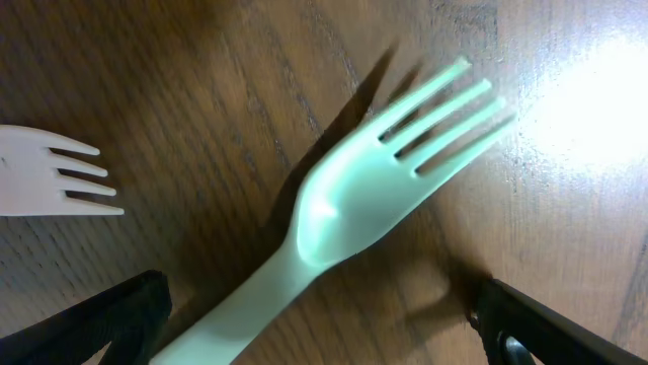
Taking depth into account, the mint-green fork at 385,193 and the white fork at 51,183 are 9.2 cm apart.
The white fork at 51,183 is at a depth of 9.1 cm.
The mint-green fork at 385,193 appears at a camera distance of 8.2 cm.
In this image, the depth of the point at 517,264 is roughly 9.1 cm.
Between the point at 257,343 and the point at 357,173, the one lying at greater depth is the point at 257,343.
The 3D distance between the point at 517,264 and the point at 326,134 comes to 6.4 cm.
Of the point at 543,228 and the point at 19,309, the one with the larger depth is the point at 19,309.
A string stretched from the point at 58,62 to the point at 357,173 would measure 7.8 cm.
